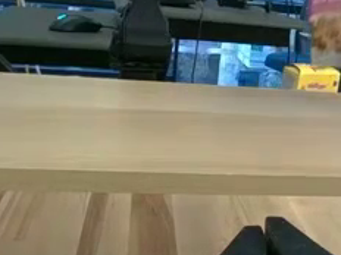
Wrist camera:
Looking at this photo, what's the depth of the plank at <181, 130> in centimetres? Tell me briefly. Depth: 29.6 cm.
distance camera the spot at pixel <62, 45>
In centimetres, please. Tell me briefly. Maybe 108.3 cm.
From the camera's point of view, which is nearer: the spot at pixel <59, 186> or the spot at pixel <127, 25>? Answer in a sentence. The closer one is the spot at pixel <59, 186>.
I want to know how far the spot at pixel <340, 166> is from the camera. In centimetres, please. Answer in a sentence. That's 25.6 cm.
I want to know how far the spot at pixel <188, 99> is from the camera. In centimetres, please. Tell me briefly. About 37.3 cm from the camera.
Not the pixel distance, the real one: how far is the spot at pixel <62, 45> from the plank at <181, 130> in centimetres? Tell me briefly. Somewhere around 84.1 cm.
